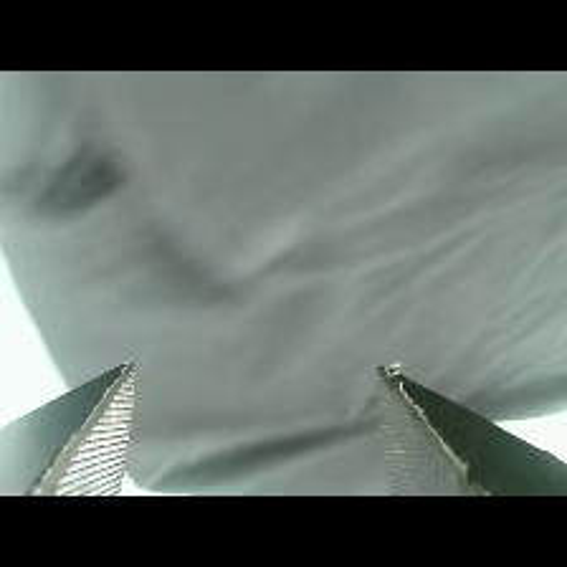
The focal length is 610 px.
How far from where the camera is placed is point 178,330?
0.906ft

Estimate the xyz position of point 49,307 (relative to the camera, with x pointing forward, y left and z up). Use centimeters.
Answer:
(24.3, 8.6, -0.6)

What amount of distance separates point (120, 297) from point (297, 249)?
0.079 metres

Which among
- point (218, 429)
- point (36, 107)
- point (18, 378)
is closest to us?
point (36, 107)

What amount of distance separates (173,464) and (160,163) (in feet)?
0.619

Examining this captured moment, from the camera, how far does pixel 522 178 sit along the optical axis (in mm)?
291

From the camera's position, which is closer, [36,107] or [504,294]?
[36,107]

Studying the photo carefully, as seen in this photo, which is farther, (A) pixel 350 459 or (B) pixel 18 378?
(A) pixel 350 459

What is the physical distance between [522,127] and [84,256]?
0.645ft

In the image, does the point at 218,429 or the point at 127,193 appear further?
the point at 218,429

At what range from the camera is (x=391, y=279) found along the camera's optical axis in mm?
304

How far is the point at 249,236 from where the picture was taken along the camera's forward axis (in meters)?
0.256

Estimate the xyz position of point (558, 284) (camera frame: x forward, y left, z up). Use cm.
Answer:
(35.8, -17.3, 0.5)

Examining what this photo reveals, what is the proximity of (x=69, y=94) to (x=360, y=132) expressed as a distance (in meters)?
0.111

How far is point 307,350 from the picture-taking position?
0.317m

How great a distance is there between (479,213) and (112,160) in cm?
17.9

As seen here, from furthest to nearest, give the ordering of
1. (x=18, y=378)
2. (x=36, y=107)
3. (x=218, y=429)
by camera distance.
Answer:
(x=218, y=429), (x=18, y=378), (x=36, y=107)

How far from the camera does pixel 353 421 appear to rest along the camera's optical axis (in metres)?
0.377

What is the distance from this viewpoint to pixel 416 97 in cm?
24.0

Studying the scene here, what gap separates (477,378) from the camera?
1.293 feet

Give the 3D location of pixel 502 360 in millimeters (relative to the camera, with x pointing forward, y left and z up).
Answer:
(391, -153, -43)

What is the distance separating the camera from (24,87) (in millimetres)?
186

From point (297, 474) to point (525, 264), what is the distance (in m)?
0.190
